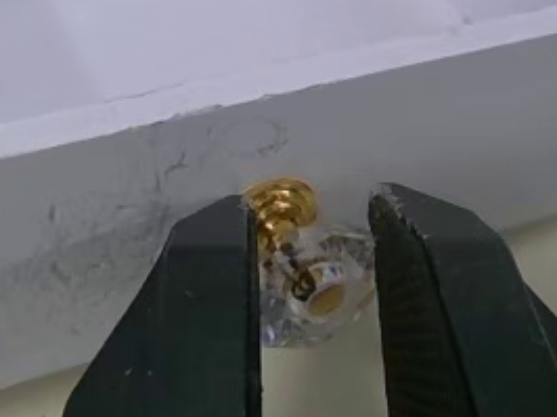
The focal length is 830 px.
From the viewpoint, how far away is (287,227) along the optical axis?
0.098 metres

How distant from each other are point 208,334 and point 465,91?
4.8cm

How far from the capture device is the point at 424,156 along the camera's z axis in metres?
0.104

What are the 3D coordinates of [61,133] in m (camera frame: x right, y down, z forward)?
(-0.022, -0.008, 0.082)

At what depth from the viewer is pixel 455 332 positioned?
6.8 cm

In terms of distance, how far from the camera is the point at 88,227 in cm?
9.2

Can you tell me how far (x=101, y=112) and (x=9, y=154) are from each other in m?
0.010

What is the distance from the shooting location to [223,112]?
0.279 feet

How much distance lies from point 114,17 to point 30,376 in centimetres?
7.5

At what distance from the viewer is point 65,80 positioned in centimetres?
14.6

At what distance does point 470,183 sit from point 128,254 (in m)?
0.048

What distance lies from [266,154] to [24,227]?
0.028 metres

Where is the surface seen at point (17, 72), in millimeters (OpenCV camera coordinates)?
(-47, -25, 146)

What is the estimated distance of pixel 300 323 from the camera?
10.5 cm

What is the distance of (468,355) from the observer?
6.6cm

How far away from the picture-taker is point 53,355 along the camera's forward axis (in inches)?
4.30

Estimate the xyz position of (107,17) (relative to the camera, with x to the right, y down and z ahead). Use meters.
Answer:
(-0.033, -0.037, 0.157)
